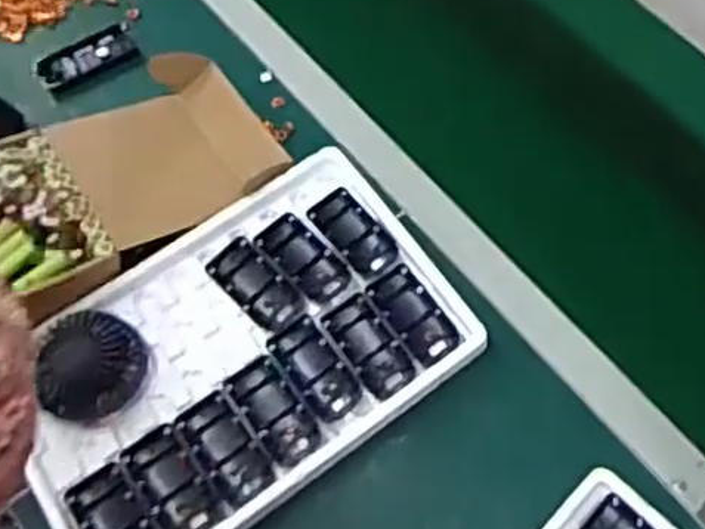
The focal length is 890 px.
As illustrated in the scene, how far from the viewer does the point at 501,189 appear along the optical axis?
103.8 centimetres

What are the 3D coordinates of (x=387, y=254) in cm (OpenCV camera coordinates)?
(3.5, -0.9, 82.9)

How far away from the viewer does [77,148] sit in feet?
3.079

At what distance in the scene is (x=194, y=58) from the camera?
0.950m

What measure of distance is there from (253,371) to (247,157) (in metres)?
0.235

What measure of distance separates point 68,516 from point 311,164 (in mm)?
347

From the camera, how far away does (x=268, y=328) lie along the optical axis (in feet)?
2.733

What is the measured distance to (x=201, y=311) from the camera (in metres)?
0.865

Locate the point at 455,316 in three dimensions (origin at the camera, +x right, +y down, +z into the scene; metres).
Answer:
(0.092, 0.046, 0.787)

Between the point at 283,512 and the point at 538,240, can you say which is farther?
the point at 538,240

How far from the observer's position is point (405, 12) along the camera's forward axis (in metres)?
0.983

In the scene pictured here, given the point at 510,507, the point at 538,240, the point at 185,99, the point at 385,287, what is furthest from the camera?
the point at 538,240

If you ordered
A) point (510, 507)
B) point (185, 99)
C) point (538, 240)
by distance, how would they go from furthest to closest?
point (538, 240) > point (185, 99) > point (510, 507)

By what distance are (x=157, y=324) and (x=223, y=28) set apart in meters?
0.340

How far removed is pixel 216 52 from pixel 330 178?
0.750ft

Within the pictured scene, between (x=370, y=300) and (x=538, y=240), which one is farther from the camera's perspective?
(x=538, y=240)

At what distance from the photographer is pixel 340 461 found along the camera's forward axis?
784 millimetres

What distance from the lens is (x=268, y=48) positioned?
0.985 metres

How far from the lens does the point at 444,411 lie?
0.776m

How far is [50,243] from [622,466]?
54.3cm

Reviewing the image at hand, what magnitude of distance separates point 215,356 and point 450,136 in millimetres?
359

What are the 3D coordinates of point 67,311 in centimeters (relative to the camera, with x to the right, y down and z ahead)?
(-23.3, 3.5, 85.7)

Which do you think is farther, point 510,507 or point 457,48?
point 457,48
